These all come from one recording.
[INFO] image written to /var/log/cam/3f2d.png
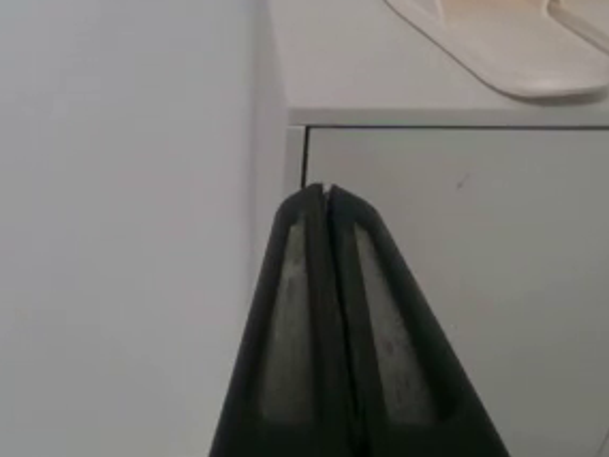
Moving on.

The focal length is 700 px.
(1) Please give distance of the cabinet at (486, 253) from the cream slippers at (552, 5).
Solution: ~153 millimeters
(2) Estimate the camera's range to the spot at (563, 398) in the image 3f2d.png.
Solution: ~455 millimeters
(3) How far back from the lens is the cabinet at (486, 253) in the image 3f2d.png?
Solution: ~368 millimeters
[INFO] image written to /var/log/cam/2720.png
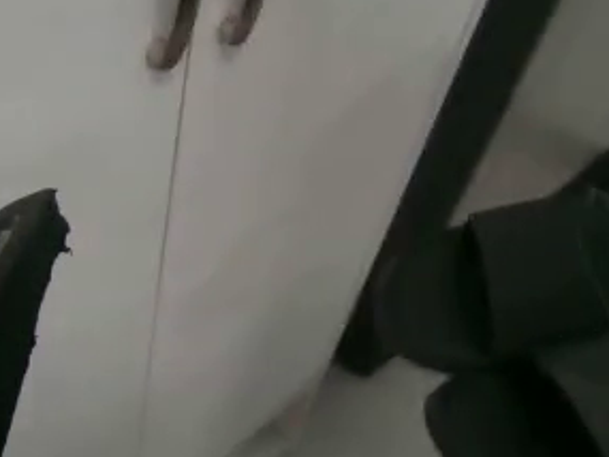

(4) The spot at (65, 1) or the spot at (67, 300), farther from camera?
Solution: The spot at (67, 300)
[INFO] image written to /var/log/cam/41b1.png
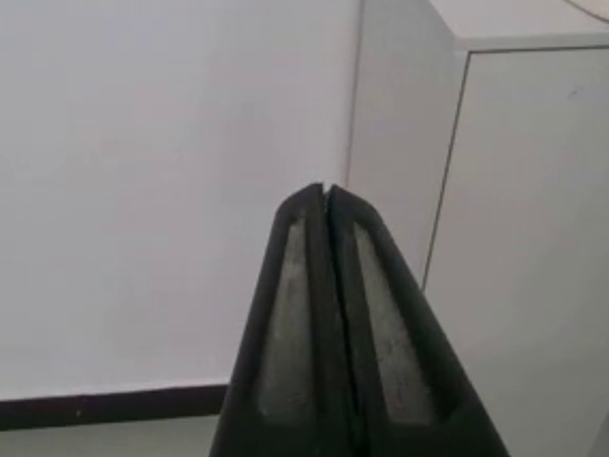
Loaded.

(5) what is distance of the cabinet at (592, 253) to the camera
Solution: ~560 millimeters
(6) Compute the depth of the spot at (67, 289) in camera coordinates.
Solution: ~818 millimeters
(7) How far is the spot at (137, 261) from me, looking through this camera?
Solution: ~812 millimeters
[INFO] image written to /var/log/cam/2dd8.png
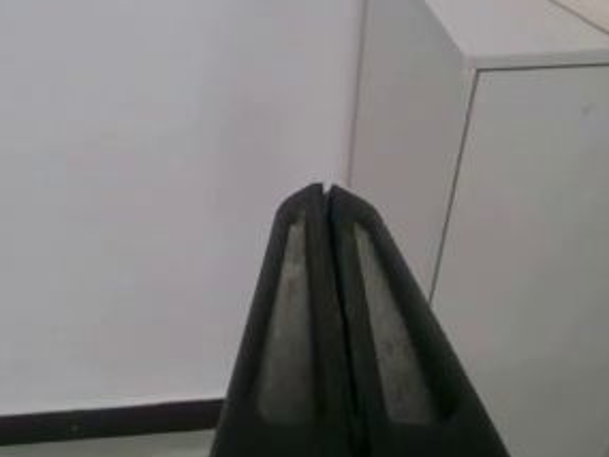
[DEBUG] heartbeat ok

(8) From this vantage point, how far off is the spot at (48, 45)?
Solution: ~615 millimeters
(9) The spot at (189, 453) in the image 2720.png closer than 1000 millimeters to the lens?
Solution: Yep
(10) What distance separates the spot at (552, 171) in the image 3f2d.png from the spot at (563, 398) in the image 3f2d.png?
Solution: ~184 millimeters
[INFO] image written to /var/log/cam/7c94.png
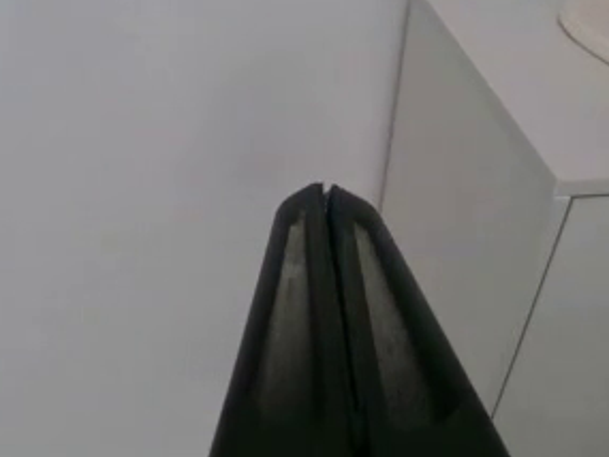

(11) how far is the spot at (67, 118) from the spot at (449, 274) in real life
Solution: ~310 millimeters
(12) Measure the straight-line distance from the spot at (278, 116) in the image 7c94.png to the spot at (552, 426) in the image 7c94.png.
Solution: ~304 millimeters
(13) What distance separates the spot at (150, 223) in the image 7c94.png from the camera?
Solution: ~603 millimeters
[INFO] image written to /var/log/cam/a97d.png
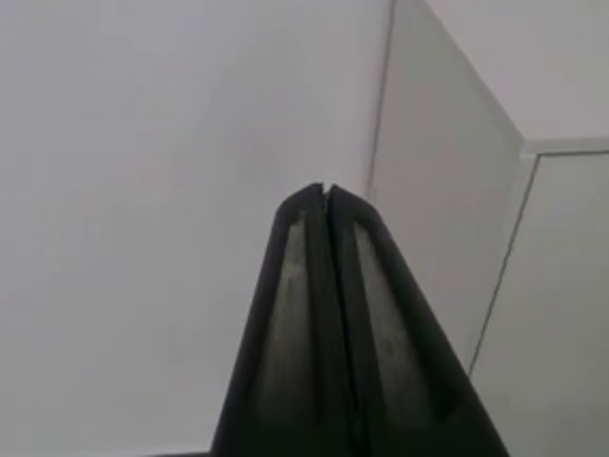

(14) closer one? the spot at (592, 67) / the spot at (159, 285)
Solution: The spot at (592, 67)
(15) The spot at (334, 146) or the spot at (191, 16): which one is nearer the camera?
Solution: The spot at (191, 16)
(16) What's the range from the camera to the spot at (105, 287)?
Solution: ~684 millimeters
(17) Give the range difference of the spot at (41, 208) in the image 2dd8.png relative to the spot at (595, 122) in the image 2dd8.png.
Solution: ~267 millimeters
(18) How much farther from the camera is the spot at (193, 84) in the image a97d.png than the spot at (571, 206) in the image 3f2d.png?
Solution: 211 millimeters
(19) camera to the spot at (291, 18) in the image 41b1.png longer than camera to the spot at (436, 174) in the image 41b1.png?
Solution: Yep
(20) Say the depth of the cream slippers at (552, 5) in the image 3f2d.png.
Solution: ~405 millimeters
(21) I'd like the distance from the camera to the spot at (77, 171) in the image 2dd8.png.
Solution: ~698 millimeters
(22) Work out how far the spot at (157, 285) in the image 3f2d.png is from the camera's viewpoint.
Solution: ~683 millimeters
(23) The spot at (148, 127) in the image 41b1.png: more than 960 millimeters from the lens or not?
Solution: Nope
